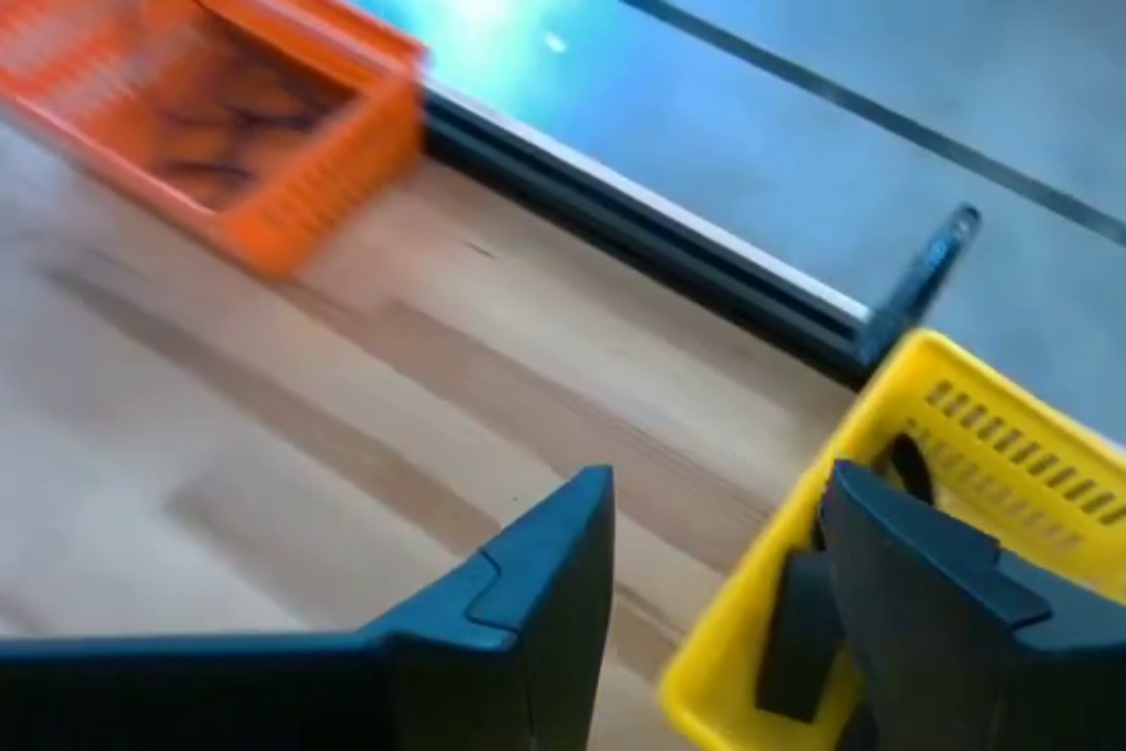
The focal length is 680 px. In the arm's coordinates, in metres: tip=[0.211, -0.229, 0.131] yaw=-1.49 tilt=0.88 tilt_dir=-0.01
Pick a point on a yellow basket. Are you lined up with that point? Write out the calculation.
Yellow basket: at (1033, 480)
Spot straight below the gripper: (651, 632)
Gap right in the image ≈ 0.134 m
Gap up in the image ≈ 0.048 m
Image right, in the arm's axes = (cos(yaw), sin(yaw)) = (cos(-1.49), sin(-1.49)) = (0.081, -0.997)
Image up, in the arm's axes = (-sin(yaw), cos(yaw)) = (0.997, 0.081)
Move = gap right × image right + gap up × image up = 0.134 × (0.081, -0.997) + 0.048 × (0.997, 0.081) = (0.059, -0.130) m
Target = tip + move = (0.211, -0.229) + (0.059, -0.130) = (0.270, -0.359) m
Distance to move = √(0.059² + (-0.130)²) = 0.143 m
Lined up (within 0.02 m)? 0.143 ≥ 0.02, so no
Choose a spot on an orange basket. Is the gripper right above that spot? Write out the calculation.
Orange basket: at (230, 105)
Spot straight below the gripper: (651, 632)
Gap right in the image ≈ -0.200 m
Gap up in the image ≈ 0.226 m
Image right, in the arm's axes = (cos(yaw), sin(yaw)) = (cos(-1.49), sin(-1.49)) = (0.081, -0.997)
Image up, in the arm's axes = (-sin(yaw), cos(yaw)) = (0.997, 0.081)
Move = gap right × image right + gap up × image up = -0.200 × (0.081, -0.997) + 0.226 × (0.997, 0.081) = (0.209, 0.218) m
Target = tip + move = (0.211, -0.229) + (0.209, 0.218) = (0.420, -0.011) m
Distance to move = √(0.209² + 0.218²) = 0.302 m
Lined up (within 0.02 m)? 0.302 ≥ 0.02, so no
